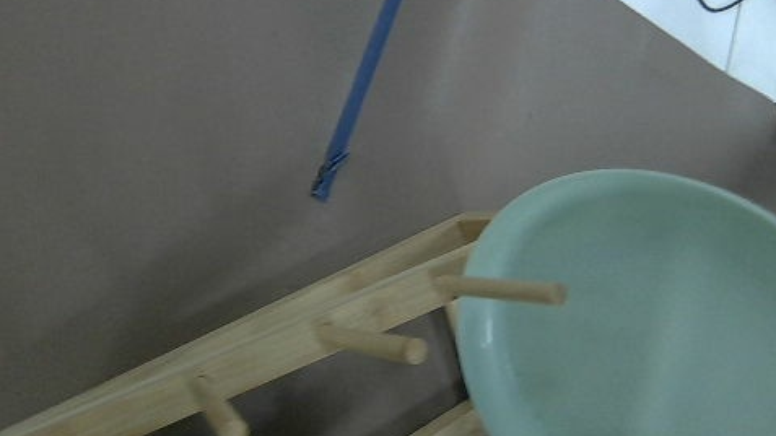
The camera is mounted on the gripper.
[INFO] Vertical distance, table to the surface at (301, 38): 0.0 centimetres.
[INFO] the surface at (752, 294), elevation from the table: 16.0 centimetres.
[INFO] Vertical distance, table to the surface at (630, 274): 12.9 centimetres.
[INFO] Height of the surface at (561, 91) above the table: 0.0 centimetres.
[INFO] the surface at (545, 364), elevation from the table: 10.9 centimetres.
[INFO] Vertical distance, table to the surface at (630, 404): 13.0 centimetres.
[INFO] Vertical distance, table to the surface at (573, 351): 11.4 centimetres.
